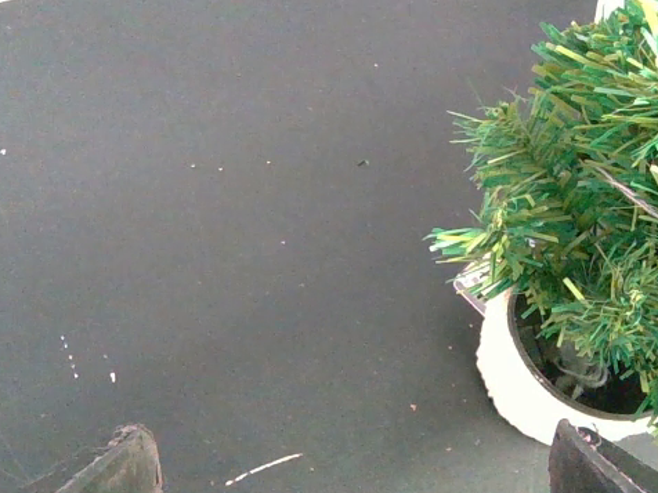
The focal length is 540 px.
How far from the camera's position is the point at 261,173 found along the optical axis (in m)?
0.410

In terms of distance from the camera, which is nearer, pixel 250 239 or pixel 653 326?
pixel 653 326

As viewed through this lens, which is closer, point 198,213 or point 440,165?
point 198,213

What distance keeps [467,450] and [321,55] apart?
1.174 ft

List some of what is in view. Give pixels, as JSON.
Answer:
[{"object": "tree", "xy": [643, 198]}]

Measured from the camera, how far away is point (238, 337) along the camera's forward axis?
0.332 m

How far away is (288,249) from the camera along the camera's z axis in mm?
372

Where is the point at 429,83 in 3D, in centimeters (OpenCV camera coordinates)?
(8.9, -14.5, 48.5)

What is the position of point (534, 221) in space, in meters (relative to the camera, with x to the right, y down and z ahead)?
(0.071, -0.009, 0.186)

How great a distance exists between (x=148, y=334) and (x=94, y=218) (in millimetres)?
99

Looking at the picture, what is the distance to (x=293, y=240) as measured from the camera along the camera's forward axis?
14.82 inches

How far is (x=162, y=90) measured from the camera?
455 millimetres

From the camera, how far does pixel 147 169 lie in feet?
1.329

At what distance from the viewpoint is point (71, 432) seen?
0.294m

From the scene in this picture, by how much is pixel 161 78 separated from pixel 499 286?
1.189 feet

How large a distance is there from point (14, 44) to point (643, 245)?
0.507 m

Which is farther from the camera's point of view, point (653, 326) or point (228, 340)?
point (228, 340)

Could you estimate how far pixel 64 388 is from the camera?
12.09 inches
